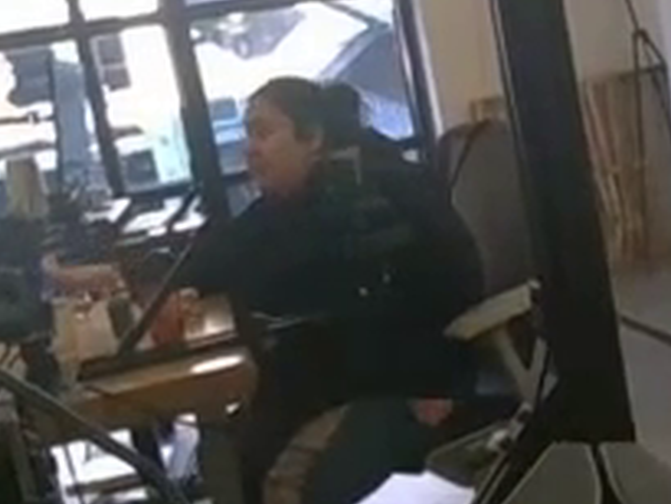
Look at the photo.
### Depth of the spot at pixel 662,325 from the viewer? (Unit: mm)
4257 mm

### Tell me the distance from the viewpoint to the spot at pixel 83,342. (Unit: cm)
207.5 cm

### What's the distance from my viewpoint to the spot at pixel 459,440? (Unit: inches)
87.3 in

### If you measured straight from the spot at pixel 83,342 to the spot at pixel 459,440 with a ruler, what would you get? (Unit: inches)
30.4 in

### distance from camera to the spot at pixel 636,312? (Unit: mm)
4492 mm

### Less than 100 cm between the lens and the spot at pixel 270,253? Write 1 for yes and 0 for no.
0

